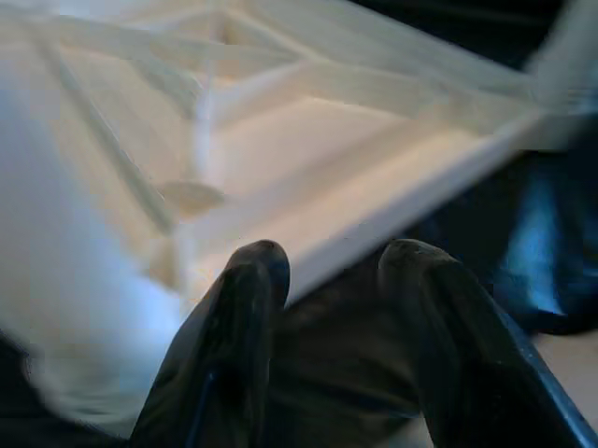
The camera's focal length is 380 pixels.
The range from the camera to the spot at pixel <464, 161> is 24.0 cm.
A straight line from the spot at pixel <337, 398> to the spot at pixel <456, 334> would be 12.4 cm long.
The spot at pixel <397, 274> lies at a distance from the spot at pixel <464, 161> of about 17.9 cm.
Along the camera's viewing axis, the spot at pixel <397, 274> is 8.9 cm out.
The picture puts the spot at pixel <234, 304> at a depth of 6.9 cm.
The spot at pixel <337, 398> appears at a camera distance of 17.1 cm.
